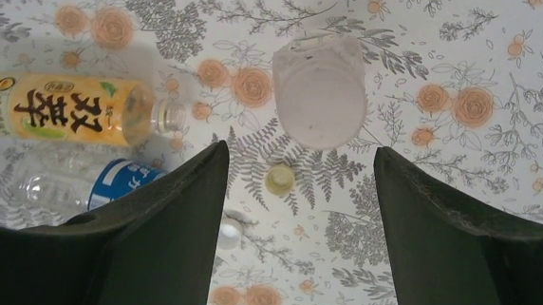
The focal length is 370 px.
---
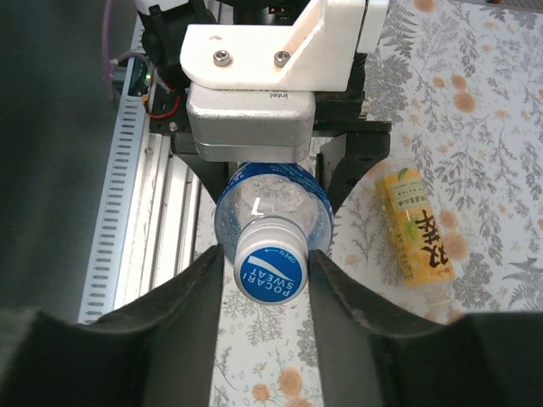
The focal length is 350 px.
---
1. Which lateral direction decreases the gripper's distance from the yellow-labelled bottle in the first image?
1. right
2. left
2.
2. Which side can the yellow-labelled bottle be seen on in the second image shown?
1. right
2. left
1.
